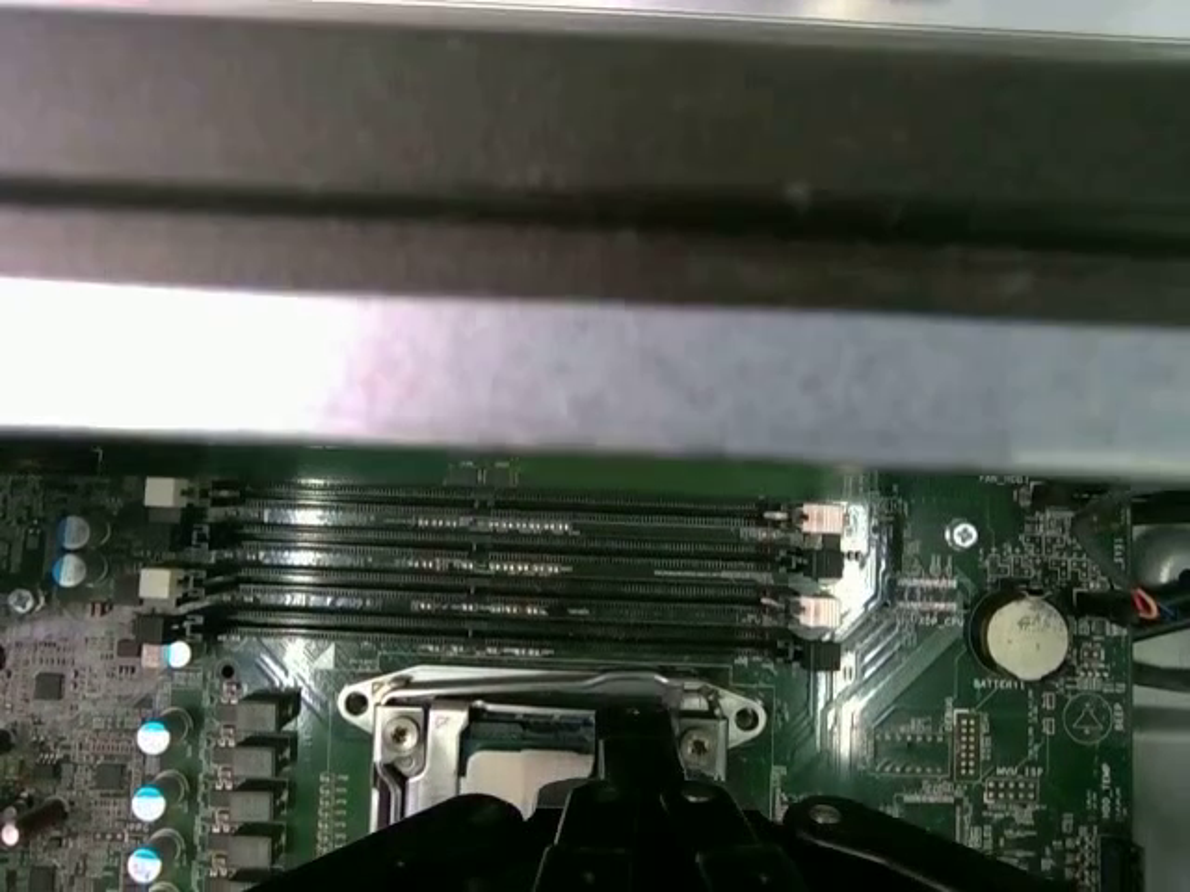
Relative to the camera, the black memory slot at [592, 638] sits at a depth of 0.177 m.
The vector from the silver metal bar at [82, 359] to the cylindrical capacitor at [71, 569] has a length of 0.173 m.
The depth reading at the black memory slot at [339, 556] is 0.177 m.
